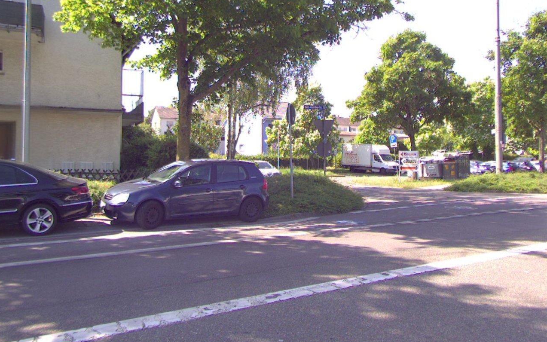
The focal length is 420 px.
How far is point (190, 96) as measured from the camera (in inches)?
506

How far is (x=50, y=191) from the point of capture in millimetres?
8130

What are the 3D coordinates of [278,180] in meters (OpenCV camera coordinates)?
(0.14, 0.29, 13.56)

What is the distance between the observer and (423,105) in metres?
31.9

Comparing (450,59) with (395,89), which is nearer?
(395,89)

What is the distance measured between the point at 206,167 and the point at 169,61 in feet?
23.4

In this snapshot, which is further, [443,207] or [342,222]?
[443,207]

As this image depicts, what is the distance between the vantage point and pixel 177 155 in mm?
12839

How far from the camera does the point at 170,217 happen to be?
10163 mm

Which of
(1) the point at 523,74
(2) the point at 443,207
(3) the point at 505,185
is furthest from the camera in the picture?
(1) the point at 523,74

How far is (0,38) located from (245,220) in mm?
12997

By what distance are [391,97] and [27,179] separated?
79.0 feet

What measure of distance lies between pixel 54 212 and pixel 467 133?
206 ft

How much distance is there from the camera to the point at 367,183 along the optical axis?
81.0ft

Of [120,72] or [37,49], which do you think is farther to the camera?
[120,72]

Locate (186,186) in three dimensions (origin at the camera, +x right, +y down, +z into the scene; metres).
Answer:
(-2.01, 0.35, 9.62)

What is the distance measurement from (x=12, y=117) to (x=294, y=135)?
3615cm

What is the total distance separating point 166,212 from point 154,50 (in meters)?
8.15

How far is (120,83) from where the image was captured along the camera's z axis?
18.9 metres

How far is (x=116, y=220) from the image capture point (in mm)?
9679

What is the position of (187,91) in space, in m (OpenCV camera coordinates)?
(-2.82, -2.49, 13.46)

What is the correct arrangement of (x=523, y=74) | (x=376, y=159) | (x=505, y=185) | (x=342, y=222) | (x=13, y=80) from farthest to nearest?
(x=376, y=159) > (x=523, y=74) > (x=505, y=185) > (x=13, y=80) > (x=342, y=222)

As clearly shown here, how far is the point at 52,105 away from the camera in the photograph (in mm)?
15707
